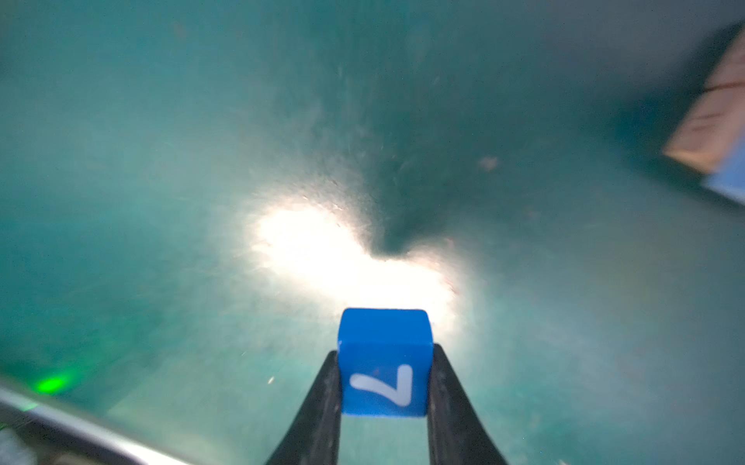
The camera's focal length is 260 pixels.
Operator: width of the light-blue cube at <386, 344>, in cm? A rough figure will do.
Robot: 3 cm.
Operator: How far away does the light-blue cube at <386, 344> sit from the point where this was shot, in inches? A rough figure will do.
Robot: 3 in.
